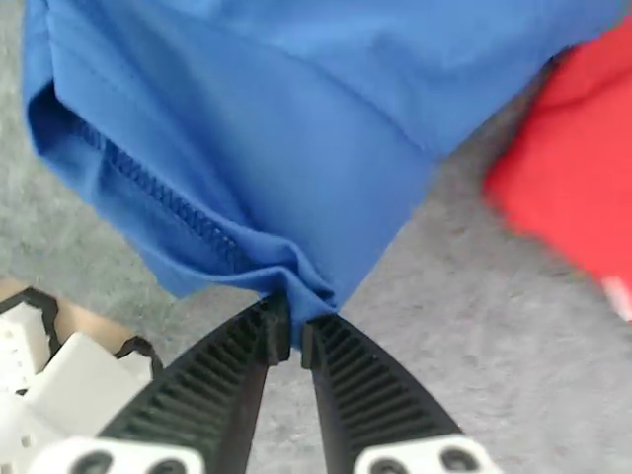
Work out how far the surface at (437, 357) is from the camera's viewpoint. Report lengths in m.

About 0.236 m.

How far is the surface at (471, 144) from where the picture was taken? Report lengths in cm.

About 19.2 cm from the camera.

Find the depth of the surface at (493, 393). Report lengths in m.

Maybe 0.246 m.

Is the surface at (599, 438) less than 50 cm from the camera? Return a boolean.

true

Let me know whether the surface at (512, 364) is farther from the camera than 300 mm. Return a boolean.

false

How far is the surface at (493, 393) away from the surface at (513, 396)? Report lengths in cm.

1.2 cm or so.

